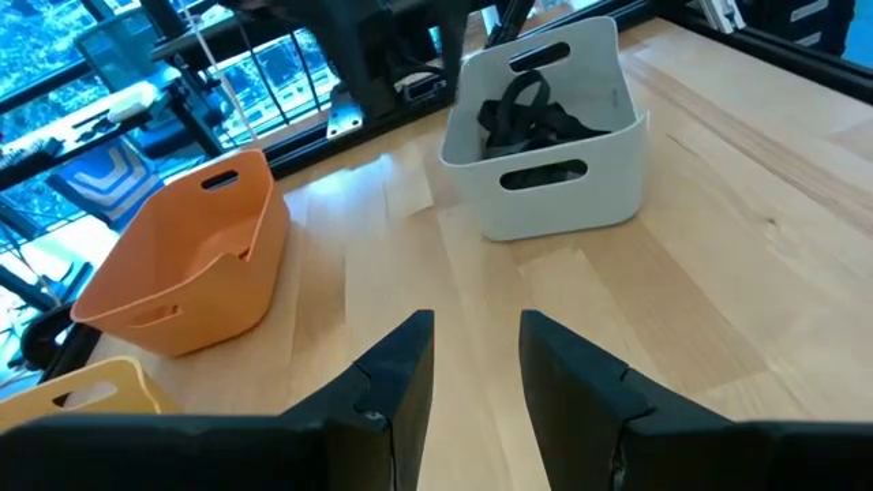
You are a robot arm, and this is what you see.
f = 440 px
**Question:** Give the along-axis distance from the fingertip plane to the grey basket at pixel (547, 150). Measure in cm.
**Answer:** 19.1 cm.

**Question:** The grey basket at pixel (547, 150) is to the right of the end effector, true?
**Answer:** yes

